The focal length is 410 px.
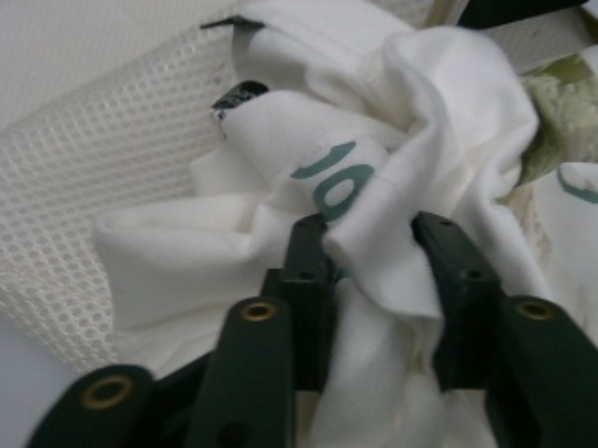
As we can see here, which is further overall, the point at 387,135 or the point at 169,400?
the point at 387,135

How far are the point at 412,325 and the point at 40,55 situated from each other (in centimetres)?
24.9

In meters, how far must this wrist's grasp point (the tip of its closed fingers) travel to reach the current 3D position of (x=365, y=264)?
0.03

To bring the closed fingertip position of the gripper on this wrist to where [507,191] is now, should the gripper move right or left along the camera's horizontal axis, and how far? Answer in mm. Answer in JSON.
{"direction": "right", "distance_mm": 37}

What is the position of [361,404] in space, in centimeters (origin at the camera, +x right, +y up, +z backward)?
(1.2, -3.3, -7.4)

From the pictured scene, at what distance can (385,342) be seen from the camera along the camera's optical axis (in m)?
0.08

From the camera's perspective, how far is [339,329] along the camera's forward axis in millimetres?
80

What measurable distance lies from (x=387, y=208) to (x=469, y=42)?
0.07 m

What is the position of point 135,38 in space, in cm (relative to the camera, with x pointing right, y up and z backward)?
(-9.4, 10.8, -24.2)

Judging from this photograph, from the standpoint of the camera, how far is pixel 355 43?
123 mm

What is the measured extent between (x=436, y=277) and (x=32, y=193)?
0.17 meters

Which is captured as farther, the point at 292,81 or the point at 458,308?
the point at 292,81

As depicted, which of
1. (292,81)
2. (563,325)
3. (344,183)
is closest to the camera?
(563,325)

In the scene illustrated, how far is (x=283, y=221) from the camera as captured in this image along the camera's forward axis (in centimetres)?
11.1

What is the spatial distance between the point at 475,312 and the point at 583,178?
5.9 centimetres

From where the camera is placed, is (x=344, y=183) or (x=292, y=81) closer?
(x=344, y=183)

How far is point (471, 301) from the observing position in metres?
0.07

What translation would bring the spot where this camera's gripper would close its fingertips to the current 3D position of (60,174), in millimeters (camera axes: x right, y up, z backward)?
(-120, 29, -68)

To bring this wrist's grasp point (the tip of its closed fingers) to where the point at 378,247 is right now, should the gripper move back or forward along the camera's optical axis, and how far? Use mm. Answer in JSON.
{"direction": "back", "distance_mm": 27}

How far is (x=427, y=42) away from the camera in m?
0.12

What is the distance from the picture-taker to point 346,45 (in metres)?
0.12

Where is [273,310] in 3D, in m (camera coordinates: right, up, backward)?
(-0.004, -0.015, -0.073)

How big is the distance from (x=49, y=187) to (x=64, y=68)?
8.5cm

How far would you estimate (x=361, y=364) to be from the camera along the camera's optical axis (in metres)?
0.07

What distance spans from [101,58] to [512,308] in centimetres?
24.2

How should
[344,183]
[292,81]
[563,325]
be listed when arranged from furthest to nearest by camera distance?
[292,81] > [344,183] > [563,325]

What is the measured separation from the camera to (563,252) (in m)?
0.10
